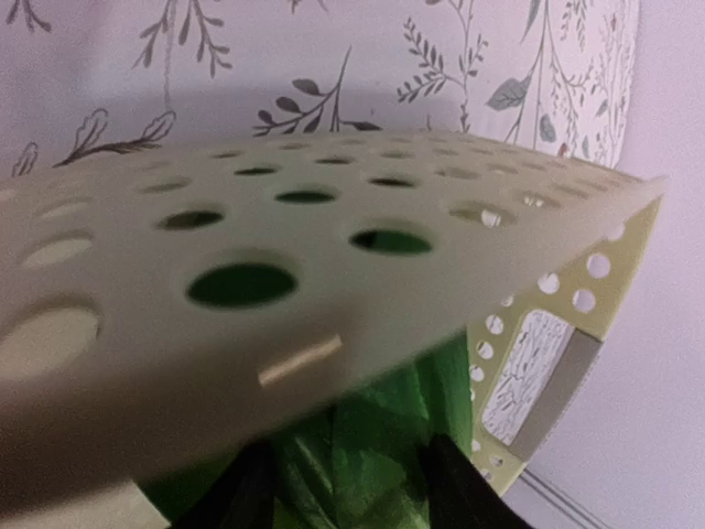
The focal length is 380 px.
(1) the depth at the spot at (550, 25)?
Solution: That's 6 inches.
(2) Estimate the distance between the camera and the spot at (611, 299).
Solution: Close to 4 inches.
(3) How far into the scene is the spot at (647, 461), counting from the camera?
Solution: Around 16 inches.
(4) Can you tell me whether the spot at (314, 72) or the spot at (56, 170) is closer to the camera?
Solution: The closer one is the spot at (56, 170).
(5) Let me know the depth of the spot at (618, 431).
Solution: It's about 18 inches away.
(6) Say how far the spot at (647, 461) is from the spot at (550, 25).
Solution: They're about 25 inches apart.
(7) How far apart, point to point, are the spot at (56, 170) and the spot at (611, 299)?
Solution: I get 7 inches.
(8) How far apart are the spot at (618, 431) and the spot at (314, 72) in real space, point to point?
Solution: 26 inches or so.
